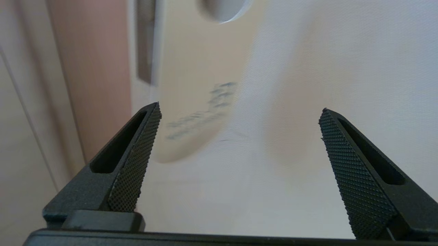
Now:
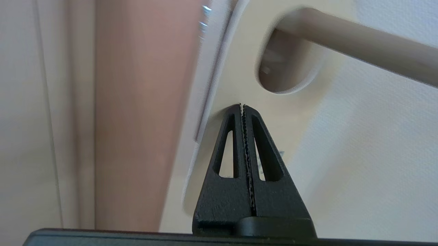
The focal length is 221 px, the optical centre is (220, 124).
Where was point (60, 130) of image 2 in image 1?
[25, 93]
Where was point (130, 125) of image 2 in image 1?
[93, 83]
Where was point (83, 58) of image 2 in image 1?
[33, 18]
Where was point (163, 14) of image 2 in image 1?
out of view
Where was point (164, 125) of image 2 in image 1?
[121, 76]
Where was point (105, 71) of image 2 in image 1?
[60, 31]
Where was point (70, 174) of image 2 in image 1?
[48, 138]
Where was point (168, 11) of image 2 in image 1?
out of view
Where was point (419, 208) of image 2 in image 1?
[306, 101]
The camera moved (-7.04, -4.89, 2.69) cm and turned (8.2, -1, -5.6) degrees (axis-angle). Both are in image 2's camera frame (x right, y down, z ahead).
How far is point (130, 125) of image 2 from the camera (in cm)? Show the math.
Match in image 1: (93, 83)
Lens distortion: small
Corrected for the turn = (93, 83) rotated by (-8.2, 1, 5.6) degrees = (103, 104)
Parallax in x = 103 - 130 = -27 px
Pixels from centre = 103 - 220 = -117 px
Depth = (focal length * move right - pixels from centre * move ahead) / parallax = (221 * (-7.04) - (-117) * 2.69) / (-27) = (-1555.84 - (-314.73)) / (-27) = -1241.11 / (-27) = 46.0 cm
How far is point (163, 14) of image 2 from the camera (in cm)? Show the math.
Match in image 1: out of view, so can't triangulate
Depth ≈ 33.8 cm
